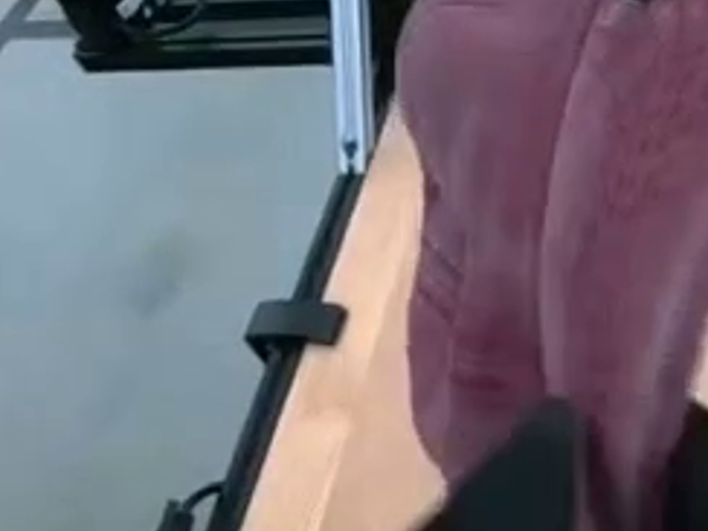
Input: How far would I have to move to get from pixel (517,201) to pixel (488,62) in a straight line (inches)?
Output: 1.0
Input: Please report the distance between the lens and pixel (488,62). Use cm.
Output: 15.6
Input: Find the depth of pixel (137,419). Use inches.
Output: 63.0
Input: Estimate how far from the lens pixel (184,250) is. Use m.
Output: 1.833
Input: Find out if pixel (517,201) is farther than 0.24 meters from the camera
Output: no
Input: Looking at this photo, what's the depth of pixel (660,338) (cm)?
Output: 9.5
